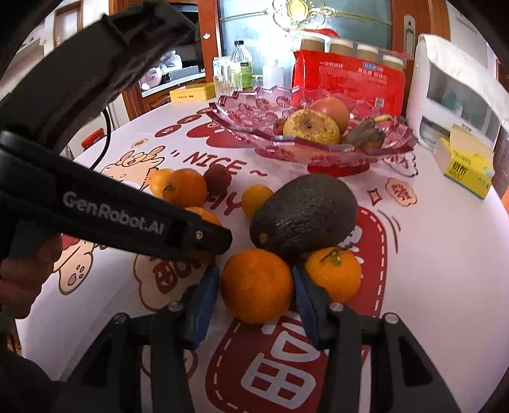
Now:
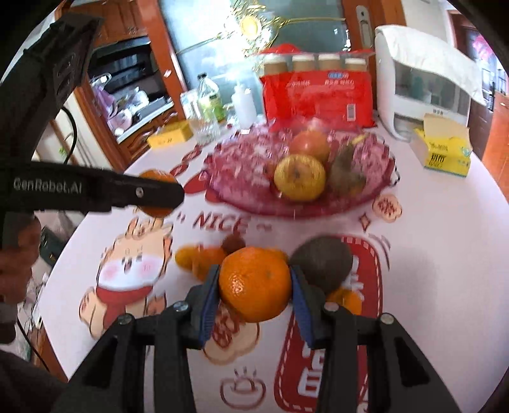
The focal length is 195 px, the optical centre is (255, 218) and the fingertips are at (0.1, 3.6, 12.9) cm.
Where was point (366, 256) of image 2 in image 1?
[371, 229]
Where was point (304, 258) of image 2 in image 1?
[297, 190]
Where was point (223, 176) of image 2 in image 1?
[229, 115]
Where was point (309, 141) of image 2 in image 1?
[328, 107]
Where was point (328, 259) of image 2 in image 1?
[327, 198]
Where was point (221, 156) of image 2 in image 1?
[234, 100]
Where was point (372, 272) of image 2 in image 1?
[377, 249]
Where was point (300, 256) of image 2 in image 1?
[291, 189]
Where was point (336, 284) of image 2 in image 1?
[333, 238]
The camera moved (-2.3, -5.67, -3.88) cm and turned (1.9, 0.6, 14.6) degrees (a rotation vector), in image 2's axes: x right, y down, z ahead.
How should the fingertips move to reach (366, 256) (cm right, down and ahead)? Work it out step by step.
In image 1: (371, 229)
Lens distortion: too large to triangulate
Estimated depth ~ 20.1 cm
Right of the camera ~ 13.2 cm
Down from the camera ~ 4.5 cm
Offset = (right, down, depth) - fingertips = (13.2, 4.5, 20.1) - (0.1, 3.6, 12.9) = (13.1, 0.9, 7.2) cm
Between the fingers? no
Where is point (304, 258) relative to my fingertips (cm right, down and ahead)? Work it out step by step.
In image 1: (297, 190)
Lens distortion: small
With the camera's turn undone = (297, 190) rotated by (-1.9, -0.6, -14.6) degrees = (287, 187)
Shift in y = 187 - 258 = -71 px
Pixels from centre = 187 - 218 = -31 px
Depth = (focal length * move down - pixels from centre * move ahead) / shift = (195 * (-5.67) - (-31) * (-3.88)) / (-71) = (-1105.65 - 120.28) / (-71) = -1225.93 / (-71) = 17.3 cm
Right of the camera ~ 4.6 cm
Down from the camera ~ 3.7 cm
Offset = (right, down, depth) - fingertips = (4.6, 3.7, 17.3) - (0.1, 3.6, 12.9) = (4.5, 0.1, 4.4) cm
Between the fingers? no
